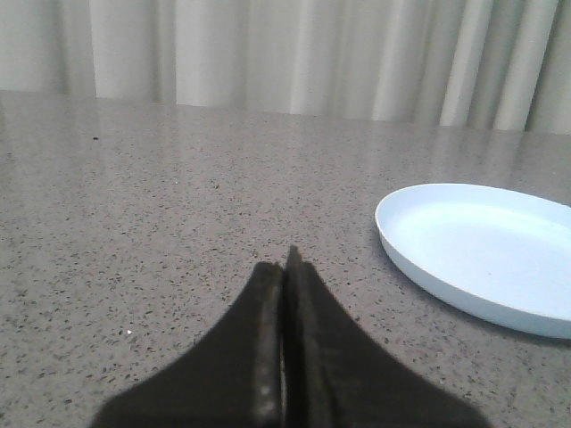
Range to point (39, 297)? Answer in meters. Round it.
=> It's 0.24 meters away.
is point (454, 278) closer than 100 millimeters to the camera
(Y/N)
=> N
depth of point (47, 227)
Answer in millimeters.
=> Somewhere near 311 millimeters.
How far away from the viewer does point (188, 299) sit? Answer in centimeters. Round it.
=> It's roughly 25 centimeters from the lens.
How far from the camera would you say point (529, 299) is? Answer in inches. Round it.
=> The camera is 11 inches from point (529, 299).
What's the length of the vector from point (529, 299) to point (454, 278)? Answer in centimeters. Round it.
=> approx 4 centimeters
